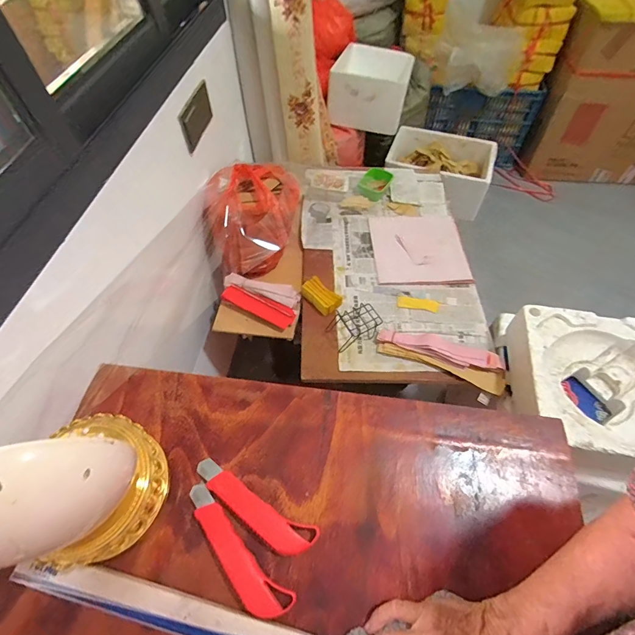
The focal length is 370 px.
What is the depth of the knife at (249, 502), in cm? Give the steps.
Edge pixels: (196, 469), (313, 544)
Physical size parallel to the image plane ≈ 15.0 cm
Size in pixels = sqrt((313 - 196)^2 + (544 - 469)^2) = 139 px
Depth = focal length * physical size / size in pixels = 370 * 15.0 / 139 = 39.9 cm
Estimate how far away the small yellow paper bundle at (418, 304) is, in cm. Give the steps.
Edge pixels: (397, 300), (439, 307)
Physical size parallel to the image plane ≈ 11.4 cm
Size in pixels = sqrt((439 - 397)^2 + (307 - 300)^2) = 43 px
Depth = focal length * physical size / size in pixels = 370 * 11.4 / 43 = 98.1 cm
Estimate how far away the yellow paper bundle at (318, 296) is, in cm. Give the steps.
Edge pixels: (304, 282), (336, 310)
Physical size parallel to the image plane ≈ 11.0 cm
Size in pixels = sqrt((336 - 304)^2 + (310 - 282)^2) = 43 px
Depth = focal length * physical size / size in pixels = 370 * 11.0 / 43 = 94.7 cm
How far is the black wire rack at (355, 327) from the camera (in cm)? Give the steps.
Edge pixels: (370, 304), (338, 352)
Physical size parallel to the image plane ≈ 14.0 cm
Size in pixels = sqrt((370 - 338)^2 + (352 - 304)^2) = 58 px
Depth = focal length * physical size / size in pixels = 370 * 14.0 / 58 = 89.3 cm
